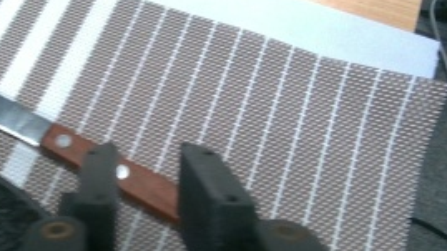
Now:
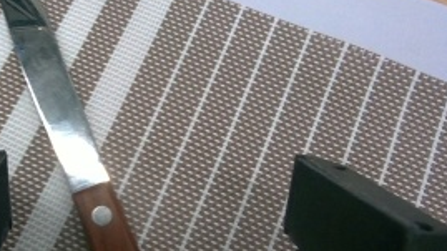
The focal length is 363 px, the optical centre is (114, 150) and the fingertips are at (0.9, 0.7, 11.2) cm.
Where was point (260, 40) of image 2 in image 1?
[179, 30]
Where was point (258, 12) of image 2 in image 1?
[177, 10]
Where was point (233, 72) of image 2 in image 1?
[160, 52]
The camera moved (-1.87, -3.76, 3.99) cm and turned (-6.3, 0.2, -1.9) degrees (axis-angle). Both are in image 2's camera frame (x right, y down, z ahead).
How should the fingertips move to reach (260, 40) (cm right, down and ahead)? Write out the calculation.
Match in image 1: (179, 30)
Lens distortion: small
Without the rotation = (179, 30) rotated by (6.3, -0.2, 1.9) degrees = (185, -14)
Shift in x = 185 - 260 = -75 px
Pixels from centre = 185 - 114 = 71 px
Depth = (focal length * move right - pixels from centre * move ahead) / shift = (363 * (-1.87) - 71 * 3.99) / (-75) = (-678.81 - 283.29) / (-75) = -962.1 / (-75) = 12.8 cm
Right of the camera = (x - centre x) * depth / focal length = (260 - 114) * 12.8 / 363 = 5.1 cm
Down from the camera = (y - centre y) * depth / focal length = (40 - 150) * 12.8 / 363 = -3.9 cm
From the fingertips = (right, down, depth) - fingertips = (5.1, -3.9, 12.8) - (0.9, 0.7, 11.2) = (4.2, -4.6, 1.6) cm
Is that point where the fingertips would close? no
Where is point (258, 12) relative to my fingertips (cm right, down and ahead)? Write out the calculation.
Match in image 1: (177, 10)
Lens distortion: small
Without the rotation = (177, 10) rotated by (6.3, -0.2, 1.9) degrees = (184, -36)
Shift in x = 184 - 258 = -74 px
Pixels from centre = 184 - 114 = 70 px
Depth = (focal length * move right - pixels from centre * move ahead) / shift = (363 * (-1.87) - 70 * 3.99) / (-74) = (-678.81 - 279.3) / (-74) = -958.11 / (-74) = 12.9 cm
Right of the camera = (x - centre x) * depth / focal length = (258 - 114) * 12.9 / 363 = 5.1 cm
Down from the camera = (y - centre y) * depth / focal length = (12 - 150) * 12.9 / 363 = -4.9 cm
From the fingertips = (right, down, depth) - fingertips = (5.1, -4.9, 12.9) - (0.9, 0.7, 11.2) = (4.2, -5.6, 1.7) cm
Is that point where the fingertips would close? no
